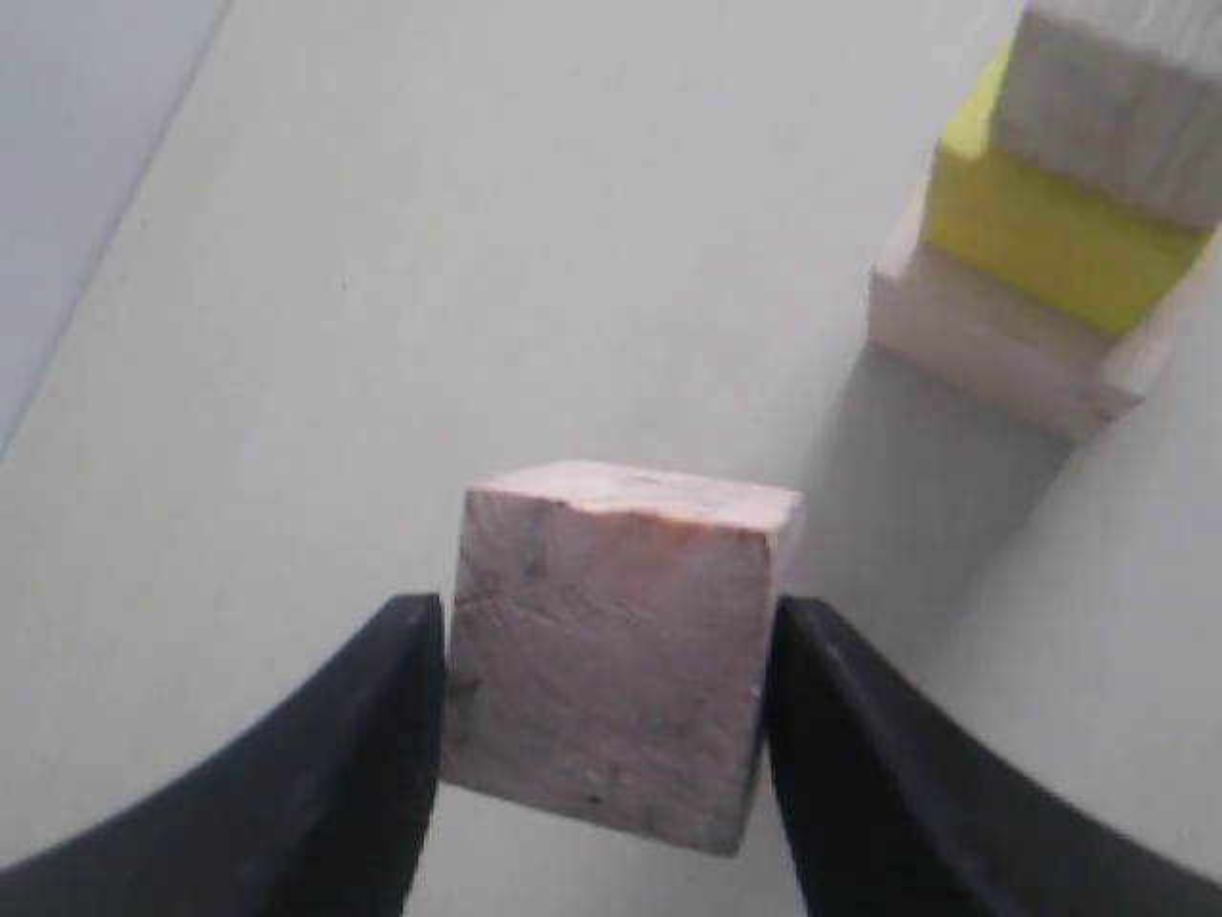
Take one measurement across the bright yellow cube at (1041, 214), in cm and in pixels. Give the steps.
Physical size ≈ 6.6 cm
Endpoints: (947, 129), (1147, 310)
Size in the image = √((1147 - 947)² + (310 - 129)²) = 270 px
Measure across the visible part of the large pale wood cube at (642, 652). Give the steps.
Physical size ≈ 3.8 cm
Endpoints: (453, 621), (764, 673)
Size in the image = √((764 - 453)² + (673 - 621)²) = 315 px
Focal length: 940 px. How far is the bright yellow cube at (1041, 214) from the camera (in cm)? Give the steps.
Depth = focal length · physical size / size in the image = 940 · 6.6 / 270 = 23.0 cm
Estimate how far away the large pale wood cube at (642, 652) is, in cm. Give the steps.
Depth = focal length · physical size / size in the image = 940 · 3.8 / 315 = 11.3 cm
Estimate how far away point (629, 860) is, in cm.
34.0
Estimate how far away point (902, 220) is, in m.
0.272
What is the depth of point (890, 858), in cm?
7.7
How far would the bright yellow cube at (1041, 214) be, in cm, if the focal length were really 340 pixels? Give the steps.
Depth = focal length · physical size / size in the image = 340 · 6.6 / 270 = 8.3 cm
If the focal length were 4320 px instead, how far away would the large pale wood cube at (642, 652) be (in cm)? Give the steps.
Depth = focal length · physical size / size in the image = 4320 · 3.8 / 315 = 52.1 cm
